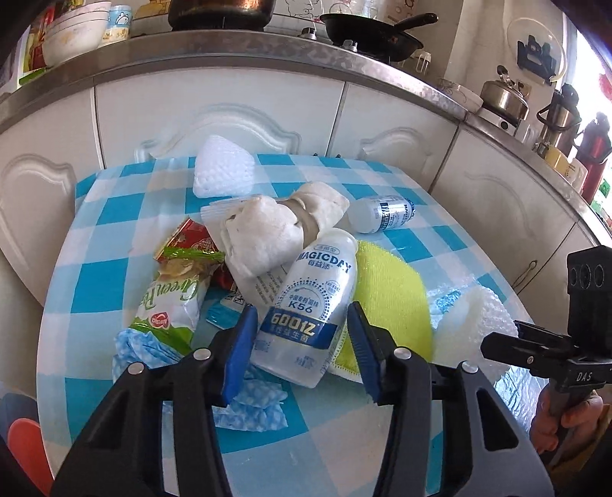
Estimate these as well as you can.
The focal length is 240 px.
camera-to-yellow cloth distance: 16.4 centimetres
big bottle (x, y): (310,306)
